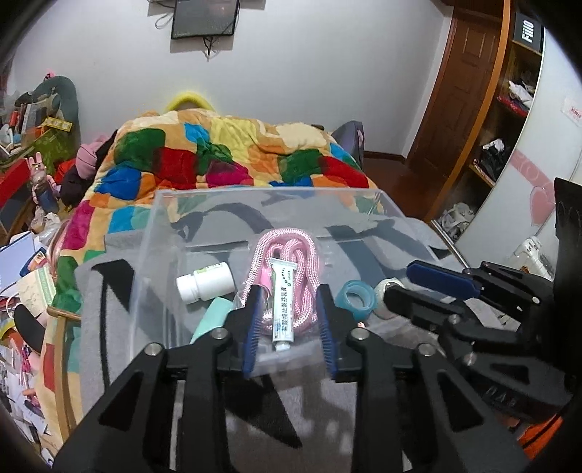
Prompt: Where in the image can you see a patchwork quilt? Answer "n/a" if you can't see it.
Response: column 218, row 156

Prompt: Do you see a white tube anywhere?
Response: yes

